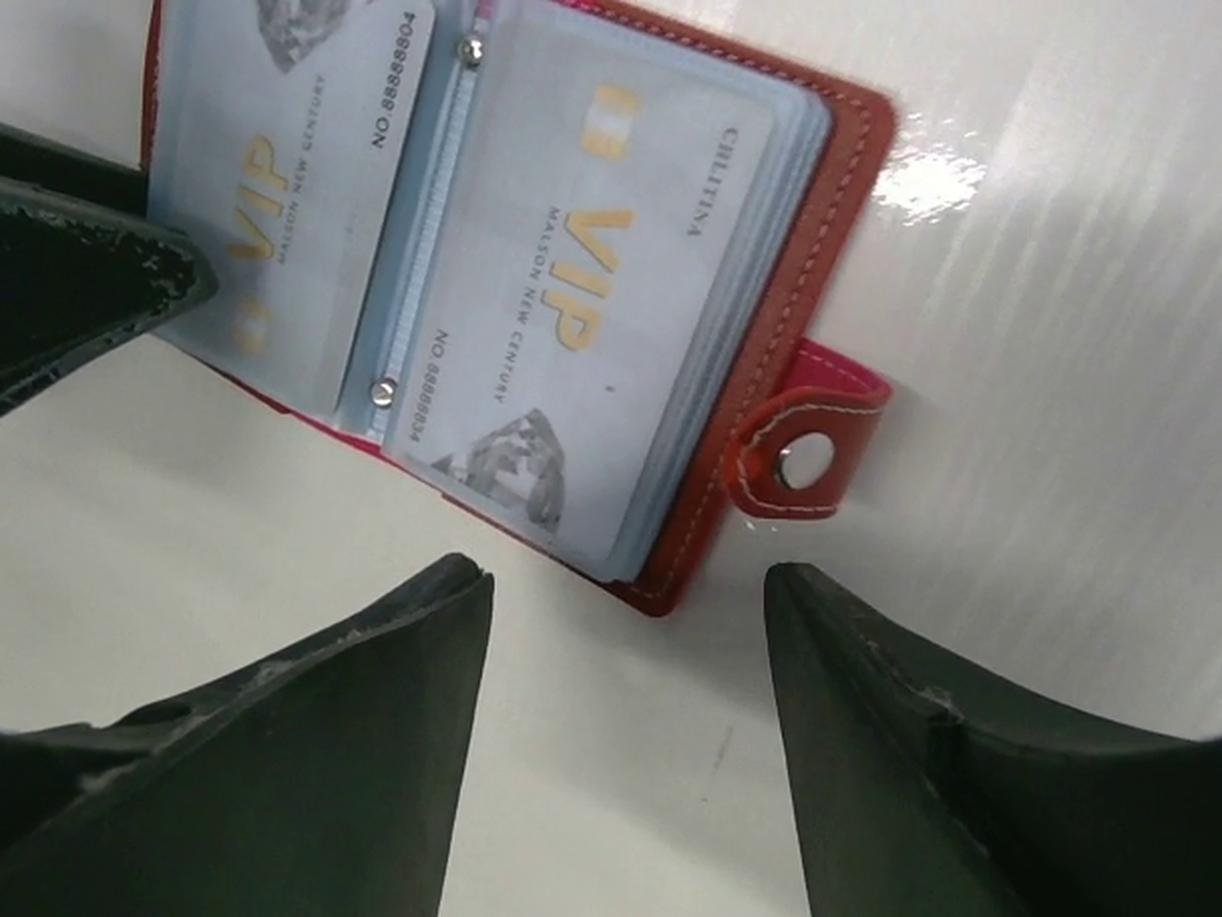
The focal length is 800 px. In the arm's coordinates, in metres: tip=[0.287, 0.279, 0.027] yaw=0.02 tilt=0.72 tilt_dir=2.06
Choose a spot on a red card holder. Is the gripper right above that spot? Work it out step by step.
Red card holder: pixel (792, 391)
Spot straight below the gripper: (639, 568)
Offset right in the image ~ 0.029 m
Offset up in the image ~ 0.037 m
Image right, in the arm's axes = (cos(yaw), sin(yaw)) = (cos(0.02), sin(0.02)) = (1.000, 0.020)
Image up, in the arm's axes = (-sin(yaw), cos(yaw)) = (-0.020, 1.000)
Move = offset right * image right + offset up * image up = 0.029 * (1.000, 0.020) + 0.037 * (-0.020, 1.000) = (0.028, 0.038) m
Goal = tip + move = (0.287, 0.279) + (0.028, 0.038) = (0.315, 0.317) m
Length of the move = sqrt(0.028**2 + 0.038**2) = 0.047 m
Lined up (within 0.02 m)? 0.047 >= 0.02, so no
